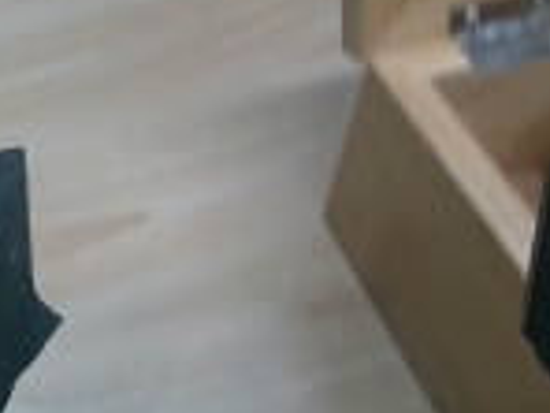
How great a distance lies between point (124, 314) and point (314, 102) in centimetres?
11.7

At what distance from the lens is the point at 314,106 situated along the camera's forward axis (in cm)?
31.6

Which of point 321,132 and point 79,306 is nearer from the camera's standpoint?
point 79,306

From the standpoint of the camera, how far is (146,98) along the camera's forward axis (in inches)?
12.10

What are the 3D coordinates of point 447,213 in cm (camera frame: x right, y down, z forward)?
(4.4, 0.2, 21.1)

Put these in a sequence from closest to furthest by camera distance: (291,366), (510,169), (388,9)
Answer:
1. (388,9)
2. (291,366)
3. (510,169)

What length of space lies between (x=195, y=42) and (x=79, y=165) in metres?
0.079

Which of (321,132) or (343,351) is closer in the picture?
(343,351)

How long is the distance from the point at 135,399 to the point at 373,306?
0.081m

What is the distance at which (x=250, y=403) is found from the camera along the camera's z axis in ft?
0.783

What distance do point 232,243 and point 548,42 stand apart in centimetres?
11.6

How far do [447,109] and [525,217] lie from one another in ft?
0.121

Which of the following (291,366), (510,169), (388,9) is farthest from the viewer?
(510,169)

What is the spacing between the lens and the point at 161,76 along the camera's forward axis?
31.6 cm

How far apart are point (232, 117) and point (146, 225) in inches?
2.35

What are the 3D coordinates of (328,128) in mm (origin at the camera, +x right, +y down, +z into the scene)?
(20, -30, 309)

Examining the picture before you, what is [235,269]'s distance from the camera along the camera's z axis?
0.872ft

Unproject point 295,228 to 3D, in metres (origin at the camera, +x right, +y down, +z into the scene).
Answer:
(0.006, 0.007, 0.278)

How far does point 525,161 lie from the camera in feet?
0.932

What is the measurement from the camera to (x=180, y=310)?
254 millimetres

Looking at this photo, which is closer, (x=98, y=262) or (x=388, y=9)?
(x=388, y=9)

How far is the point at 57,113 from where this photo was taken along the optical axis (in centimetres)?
29.7

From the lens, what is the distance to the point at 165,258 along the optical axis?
265 mm
